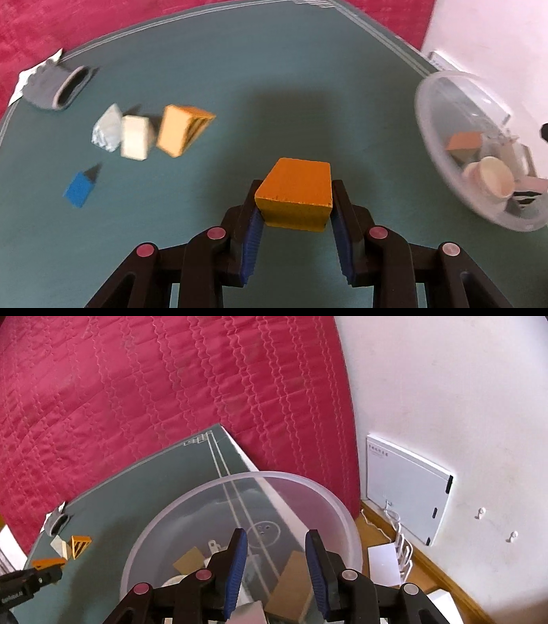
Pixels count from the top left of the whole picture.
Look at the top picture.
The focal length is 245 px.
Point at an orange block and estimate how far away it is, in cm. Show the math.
Position in the image: (295, 194)
Endpoints: (256, 189), (333, 198)
Size in pixels = √((333 - 256)² + (198 - 189)²) = 78 px
Physical size ≈ 3.1 cm
Depth = focal length · physical size / size in pixels = 245 · 3.1 / 78 = 9.7 cm
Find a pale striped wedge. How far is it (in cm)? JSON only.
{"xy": [174, 131], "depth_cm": 20.0}
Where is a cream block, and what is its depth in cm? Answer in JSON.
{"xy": [136, 137], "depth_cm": 19.0}
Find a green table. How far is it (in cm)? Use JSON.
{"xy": [239, 66], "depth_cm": 29.9}
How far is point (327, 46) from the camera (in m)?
0.350
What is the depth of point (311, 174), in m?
0.117
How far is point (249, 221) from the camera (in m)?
0.087
